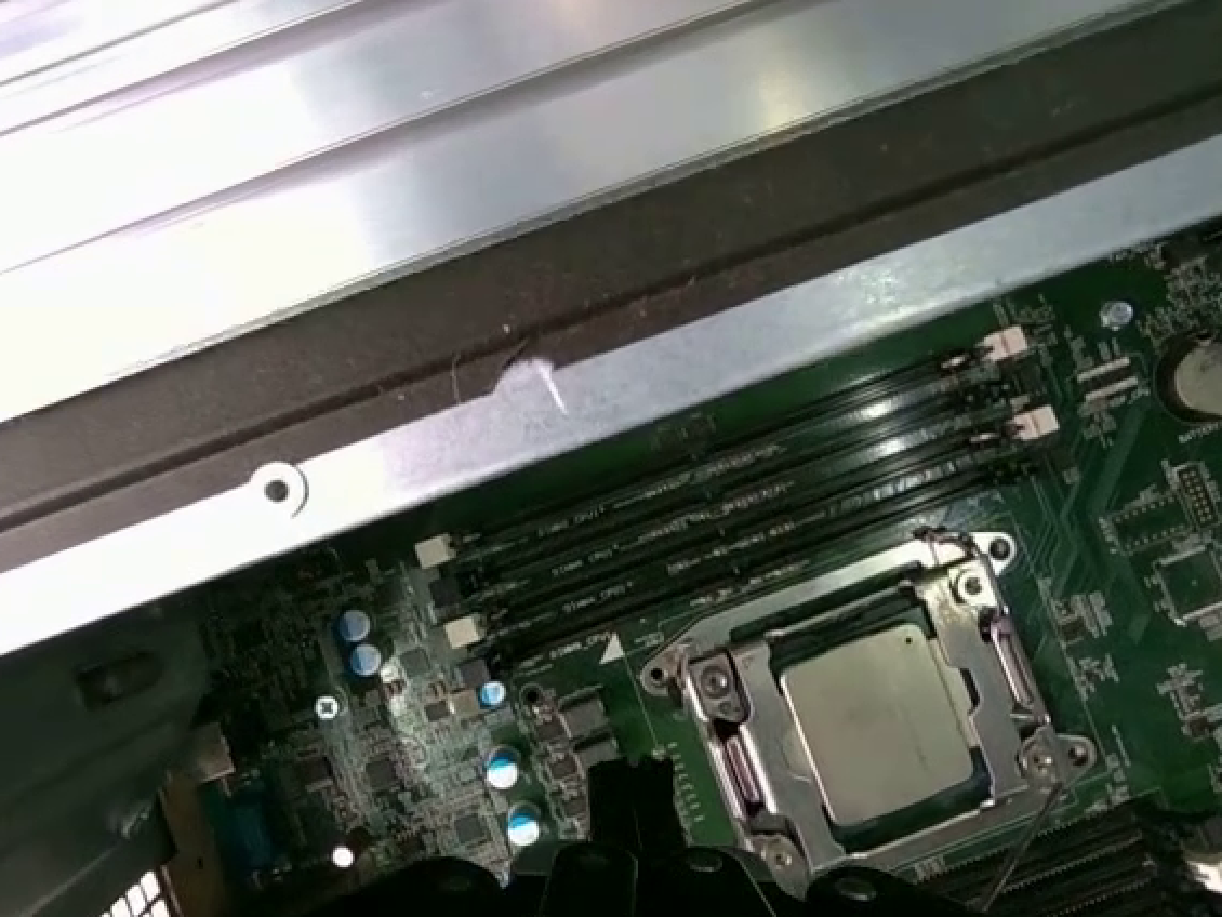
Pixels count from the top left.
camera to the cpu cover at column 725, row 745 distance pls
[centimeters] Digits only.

21.4

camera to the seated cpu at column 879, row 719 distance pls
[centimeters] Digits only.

21.0

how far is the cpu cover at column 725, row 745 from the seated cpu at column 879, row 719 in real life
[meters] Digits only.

0.038

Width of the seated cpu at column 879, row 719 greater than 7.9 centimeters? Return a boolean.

False

